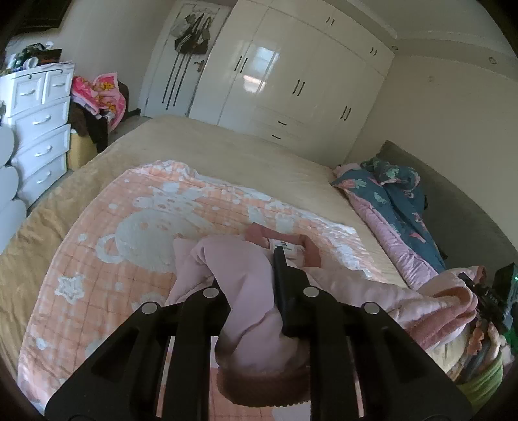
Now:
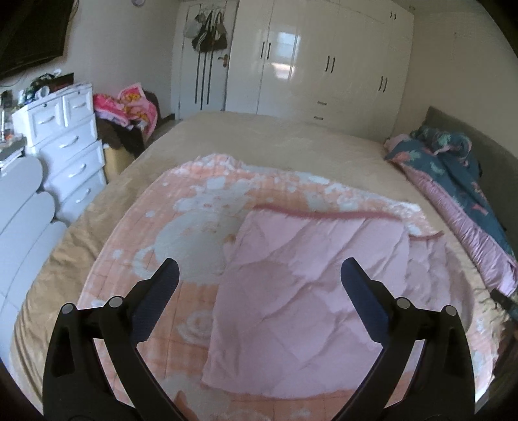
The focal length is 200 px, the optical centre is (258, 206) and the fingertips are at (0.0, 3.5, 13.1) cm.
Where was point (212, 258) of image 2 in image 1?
[163, 251]
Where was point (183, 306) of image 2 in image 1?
[136, 288]
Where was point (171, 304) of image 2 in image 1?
[126, 285]
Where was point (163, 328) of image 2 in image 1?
[120, 305]
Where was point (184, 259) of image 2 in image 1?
[139, 249]
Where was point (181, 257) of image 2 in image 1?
[137, 247]
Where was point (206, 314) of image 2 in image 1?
[155, 296]
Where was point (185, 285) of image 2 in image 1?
[139, 271]
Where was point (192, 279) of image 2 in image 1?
[145, 266]
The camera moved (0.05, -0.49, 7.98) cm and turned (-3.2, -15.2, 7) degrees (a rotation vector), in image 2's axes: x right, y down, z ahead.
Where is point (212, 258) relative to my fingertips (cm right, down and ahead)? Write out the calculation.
Same point in image 1: (163, 251)
Lens distortion: too large to triangulate
Depth by eye ≈ 36.3 cm
Right of the camera ≈ -8.8 cm
Down from the camera ≈ 9.9 cm
Offset = (right, down, depth) − fingertips = (-8.8, 9.9, 36.3) − (0.0, 3.5, 13.1) = (-8.8, 6.4, 23.2) cm
Between the fingers? no
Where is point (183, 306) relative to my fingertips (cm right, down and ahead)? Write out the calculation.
Same point in image 1: (136, 288)
Lens distortion: too large to triangulate
Depth by eye ≈ 27.5 cm
Right of the camera ≈ -12.1 cm
Down from the camera ≈ 16.0 cm
Offset = (right, down, depth) − fingertips = (-12.1, 16.0, 27.5) − (0.0, 3.5, 13.1) = (-12.1, 12.5, 14.4) cm
Between the fingers? no
